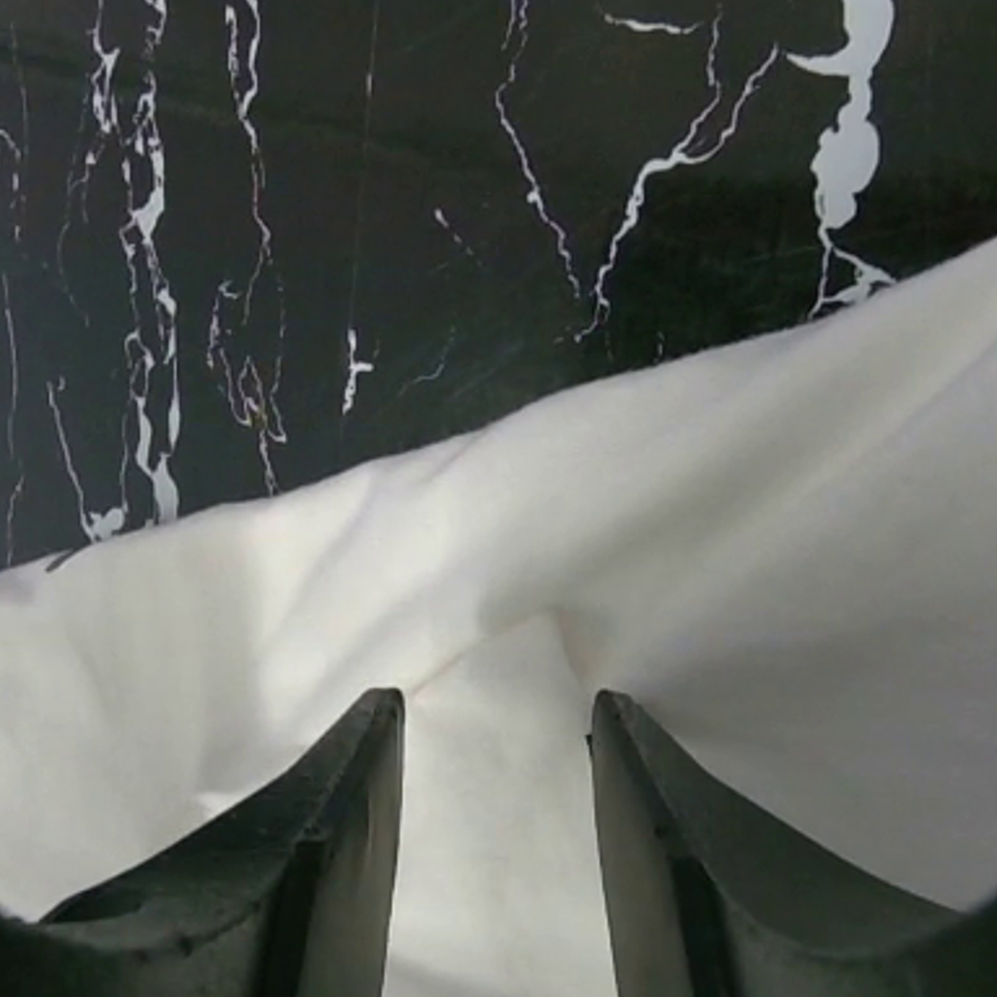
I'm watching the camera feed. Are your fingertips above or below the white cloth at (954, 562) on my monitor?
below

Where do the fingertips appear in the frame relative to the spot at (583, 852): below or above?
above

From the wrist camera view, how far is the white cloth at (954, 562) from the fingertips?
67 millimetres

